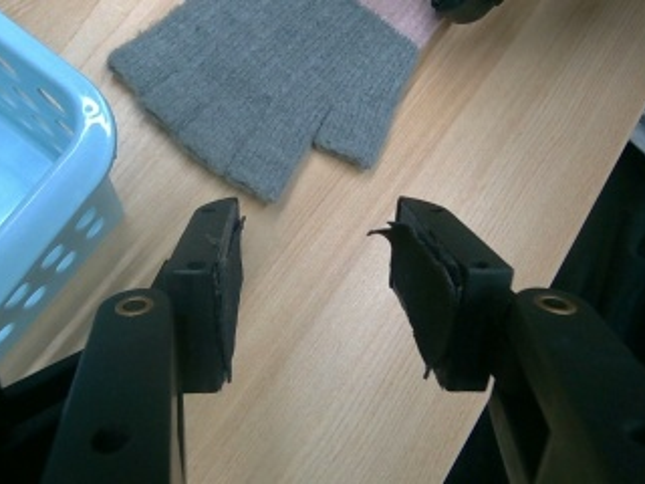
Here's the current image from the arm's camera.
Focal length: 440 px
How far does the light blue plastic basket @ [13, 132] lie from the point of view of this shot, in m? 0.163 meters.
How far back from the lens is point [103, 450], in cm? 5.0 centimeters.
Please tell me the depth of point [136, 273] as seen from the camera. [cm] 16.7 centimeters.
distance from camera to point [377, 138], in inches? 8.1 inches.
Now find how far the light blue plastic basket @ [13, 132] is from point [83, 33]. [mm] 53 millimeters.
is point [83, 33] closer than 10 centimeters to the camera No.
